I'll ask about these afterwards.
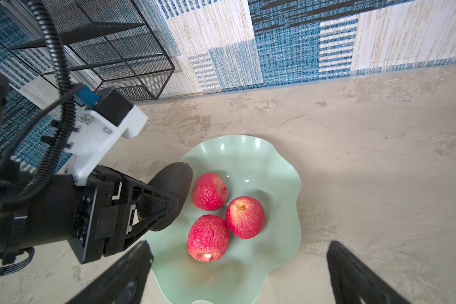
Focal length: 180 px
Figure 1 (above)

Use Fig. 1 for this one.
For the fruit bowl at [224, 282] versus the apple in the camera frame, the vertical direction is down.
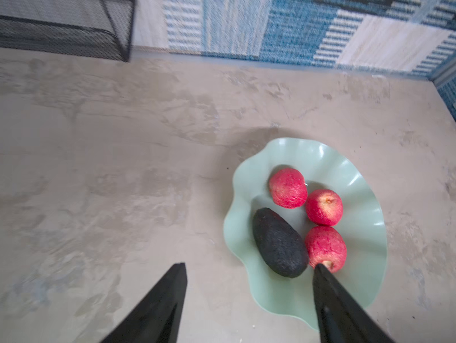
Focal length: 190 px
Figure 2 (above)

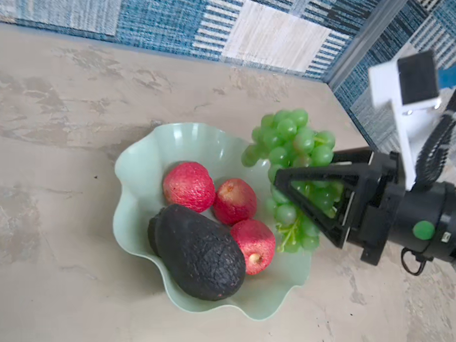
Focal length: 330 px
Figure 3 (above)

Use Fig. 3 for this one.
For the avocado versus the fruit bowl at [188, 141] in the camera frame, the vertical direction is down.
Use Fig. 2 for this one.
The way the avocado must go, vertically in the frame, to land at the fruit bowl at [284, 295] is down.
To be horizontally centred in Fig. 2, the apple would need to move left.
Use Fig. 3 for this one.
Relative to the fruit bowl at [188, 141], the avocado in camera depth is closer.
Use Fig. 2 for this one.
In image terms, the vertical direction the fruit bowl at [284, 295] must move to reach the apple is up.
